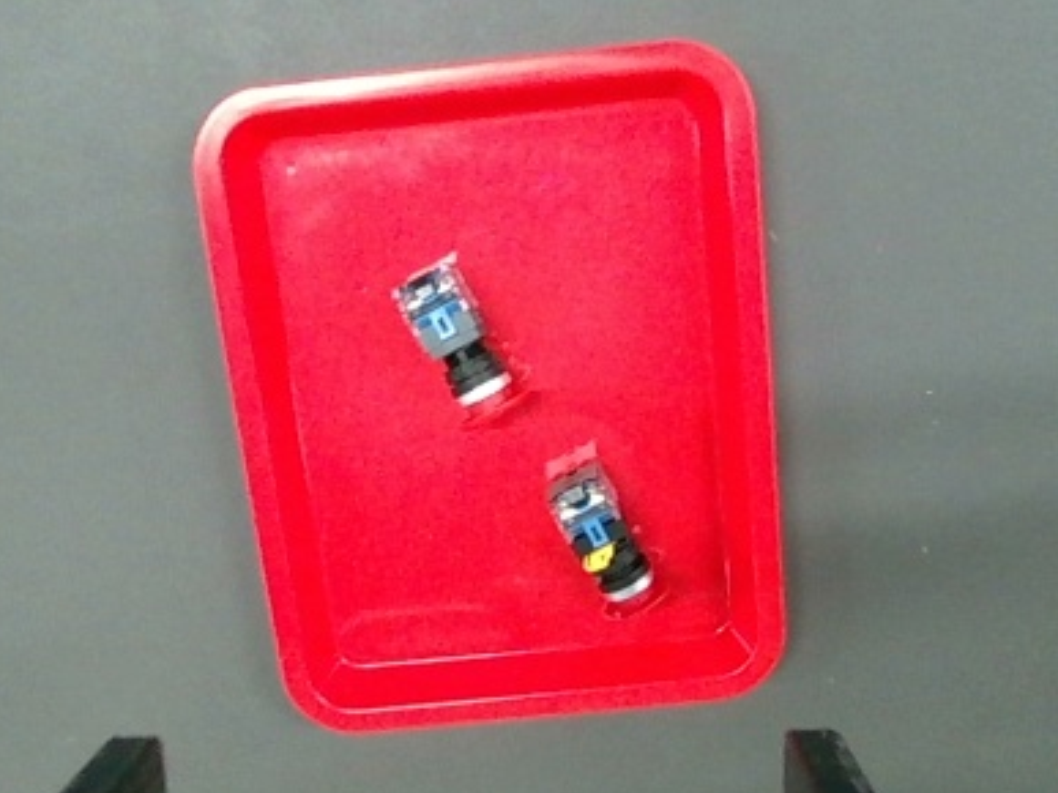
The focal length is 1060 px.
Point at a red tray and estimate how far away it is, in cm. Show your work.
Position in the image: (583, 179)
Edges: (467, 67), (531, 715)
Size in pixels = √((531 − 467)² + (715 − 67)²) = 651 px
Actual size ≈ 33.3 cm
Distance from the camera = focal length × actual size / size in pixels = 1060 × 33.3 / 651 = 54.2 cm
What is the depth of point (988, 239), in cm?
53.0
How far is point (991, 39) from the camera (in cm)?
50.8
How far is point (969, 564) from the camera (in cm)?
56.9
